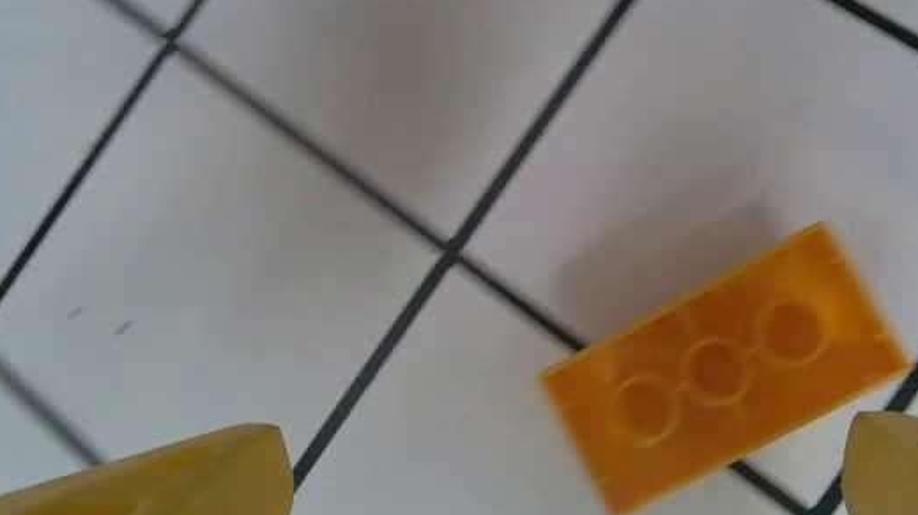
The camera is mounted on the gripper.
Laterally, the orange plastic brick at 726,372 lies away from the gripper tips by 3.2 cm to the right.
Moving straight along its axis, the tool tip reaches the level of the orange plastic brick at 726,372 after 3.8 cm.
